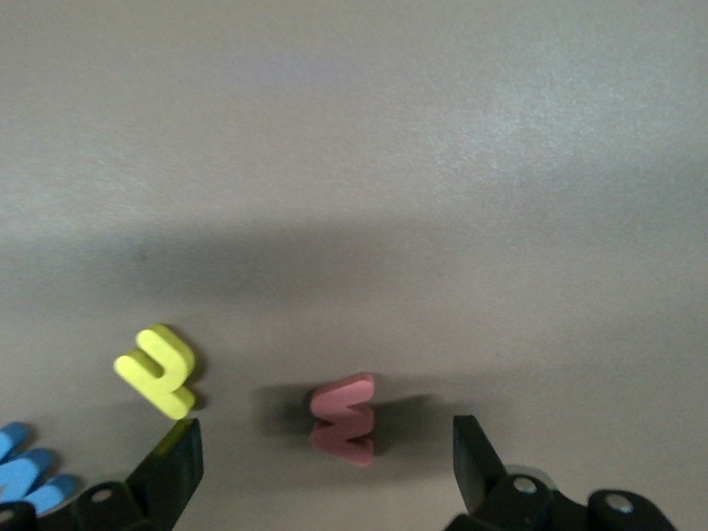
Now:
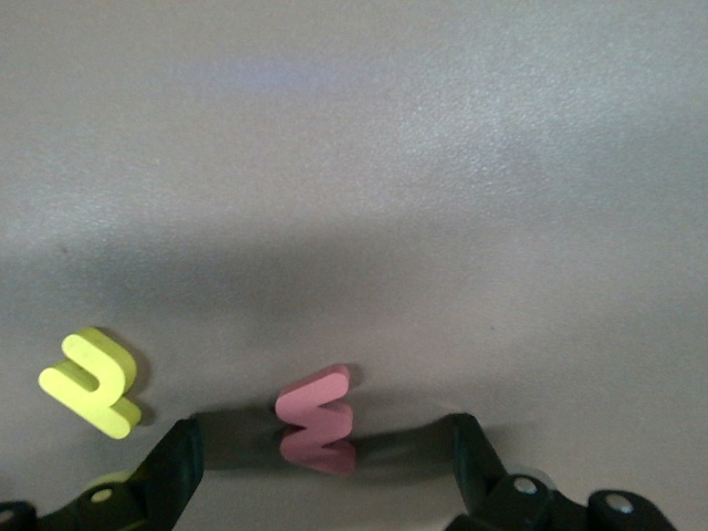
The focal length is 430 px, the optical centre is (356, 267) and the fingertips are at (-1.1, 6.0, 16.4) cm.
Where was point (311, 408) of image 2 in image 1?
[340, 407]
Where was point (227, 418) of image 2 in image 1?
[268, 408]
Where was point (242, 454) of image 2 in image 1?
[278, 438]
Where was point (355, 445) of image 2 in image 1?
[374, 440]
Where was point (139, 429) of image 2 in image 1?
[193, 413]
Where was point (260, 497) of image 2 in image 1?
[289, 478]
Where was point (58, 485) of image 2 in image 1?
[120, 453]
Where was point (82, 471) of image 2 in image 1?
[141, 444]
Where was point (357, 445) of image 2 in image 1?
[376, 439]
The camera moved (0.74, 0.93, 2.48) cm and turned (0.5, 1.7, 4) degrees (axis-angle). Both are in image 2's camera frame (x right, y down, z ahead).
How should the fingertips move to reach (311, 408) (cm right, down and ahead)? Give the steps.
Match in image 1: (340, 407)
Lens distortion: small
With the camera's turn undone = (340, 407) rotated by (-0.5, -1.7, -4) degrees = (337, 413)
Disparity in x = 337 - 311 = 26 px
Pixels from centre = 337 - 356 = -19 px
Depth = (focal length · move right - pixels from centre · move ahead) / disparity = (430 · 0.74 - (-19) · 2.48) / 26 = (318.2 - (-47.12)) / 26 = 365.32 / 26 = 14.1 cm
Right of the camera = (x - centre x) · depth / focal length = (311 - 356) · 14.1 / 430 = -1.5 cm
Down from the camera = (y - centre y) · depth / focal length = (408 - 267) · 14.1 / 430 = 4.6 cm
Offset = (right, down, depth) - fingertips = (-1.5, 4.6, 14.1) - (-1.1, 6.0, 16.4) = (-0.4, -1.4, -2.3) cm
Would the fingertips close on that exact spot? maybe
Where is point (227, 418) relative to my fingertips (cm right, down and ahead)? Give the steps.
Match in image 1: (268, 408)
Lens distortion: small
With the camera's turn undone = (268, 408) rotated by (-0.5, -1.7, -4) degrees = (265, 419)
Disparity in x = 265 - 227 = 38 px
Pixels from centre = 265 - 356 = -91 px
Depth = (focal length · move right - pixels from centre · move ahead) / disparity = (430 · 0.74 - (-91) · 2.48) / 38 = (318.2 - (-225.68)) / 38 = 543.88 / 38 = 14.3 cm
Right of the camera = (x - centre x) · depth / focal length = (227 - 356) · 14.3 / 430 = -4.3 cm
Down from the camera = (y - centre y) · depth / focal length = (418 - 267) · 14.3 / 430 = 5.0 cm
Offset = (right, down, depth) - fingertips = (-4.3, 5.0, 14.3) - (-1.1, 6.0, 16.4) = (-3.2, -1.0, -2.1) cm
Would the fingertips close on that exact spot? maybe
